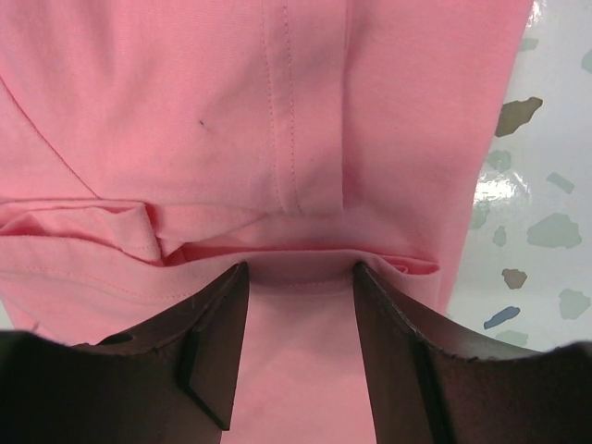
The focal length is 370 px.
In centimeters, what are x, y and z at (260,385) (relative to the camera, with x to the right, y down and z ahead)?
(-2.3, 8.2, 18.9)

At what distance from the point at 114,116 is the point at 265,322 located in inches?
4.18

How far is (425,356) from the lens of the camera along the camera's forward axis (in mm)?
63

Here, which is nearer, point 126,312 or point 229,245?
point 229,245

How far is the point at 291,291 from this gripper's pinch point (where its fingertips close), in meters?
0.012

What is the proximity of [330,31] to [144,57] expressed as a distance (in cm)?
6.4

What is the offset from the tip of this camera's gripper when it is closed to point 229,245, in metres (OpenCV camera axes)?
(-0.029, -0.010, 0.002)

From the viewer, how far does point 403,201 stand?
0.448 ft

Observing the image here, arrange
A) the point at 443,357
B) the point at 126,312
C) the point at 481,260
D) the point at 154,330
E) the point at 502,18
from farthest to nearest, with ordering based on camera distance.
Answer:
the point at 126,312 → the point at 481,260 → the point at 502,18 → the point at 154,330 → the point at 443,357

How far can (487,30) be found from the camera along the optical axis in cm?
11.1

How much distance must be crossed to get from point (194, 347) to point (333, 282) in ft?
0.272

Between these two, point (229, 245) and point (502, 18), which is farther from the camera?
point (229, 245)

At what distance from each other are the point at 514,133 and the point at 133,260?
156 mm

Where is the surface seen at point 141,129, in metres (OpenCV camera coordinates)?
(-0.060, -0.036, 0.133)

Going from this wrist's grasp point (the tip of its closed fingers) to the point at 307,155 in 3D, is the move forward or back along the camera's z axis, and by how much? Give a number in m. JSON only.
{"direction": "back", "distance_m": 0.022}

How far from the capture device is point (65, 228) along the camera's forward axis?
0.156 metres

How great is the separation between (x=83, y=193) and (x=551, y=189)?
182 mm

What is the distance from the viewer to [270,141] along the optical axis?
128 mm

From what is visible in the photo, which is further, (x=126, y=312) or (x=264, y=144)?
(x=126, y=312)

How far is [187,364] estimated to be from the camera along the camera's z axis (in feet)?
0.237

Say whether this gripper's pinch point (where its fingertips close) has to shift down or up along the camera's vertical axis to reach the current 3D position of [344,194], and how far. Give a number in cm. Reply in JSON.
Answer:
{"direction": "up", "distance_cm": 3.0}

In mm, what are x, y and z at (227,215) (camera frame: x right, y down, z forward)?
(-30, -5, 144)

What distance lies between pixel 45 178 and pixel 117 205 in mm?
32

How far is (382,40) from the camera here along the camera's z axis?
0.115m

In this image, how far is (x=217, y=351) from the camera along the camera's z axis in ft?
0.316

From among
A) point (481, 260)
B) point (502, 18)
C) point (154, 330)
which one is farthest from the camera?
point (481, 260)

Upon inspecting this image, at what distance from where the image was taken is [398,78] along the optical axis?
12.0 centimetres
